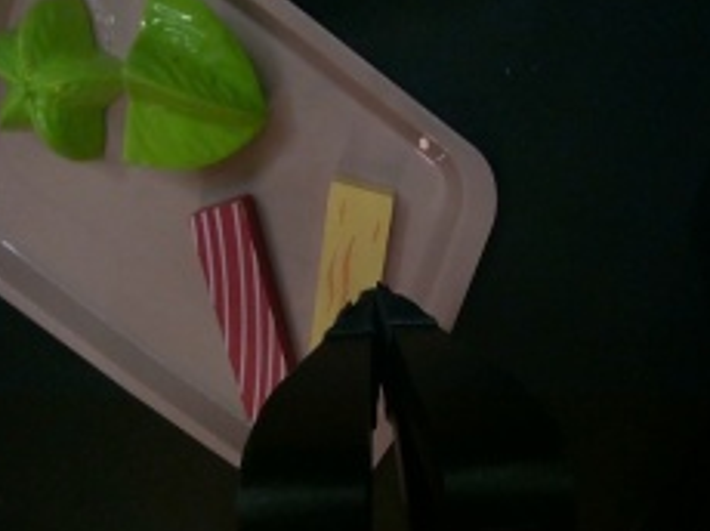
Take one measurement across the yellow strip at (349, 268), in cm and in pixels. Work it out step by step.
True span ≈ 2.6 cm
Edge pixels: (319, 264), (383, 273)
Apparent span = √((383 − 319)² + (273 − 264)²) = 65 px
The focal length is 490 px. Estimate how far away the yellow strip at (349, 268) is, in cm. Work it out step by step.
Distance from the camera = focal length × true span ÷ apparent span = 490 × 2.6 ÷ 65 = 19.6 cm
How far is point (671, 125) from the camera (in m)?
0.174
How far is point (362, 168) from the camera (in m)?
0.194
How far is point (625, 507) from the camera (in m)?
0.209
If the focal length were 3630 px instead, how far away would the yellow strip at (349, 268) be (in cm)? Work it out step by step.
Distance from the camera = focal length × true span ÷ apparent span = 3630 × 2.6 ÷ 65 = 145.2 cm
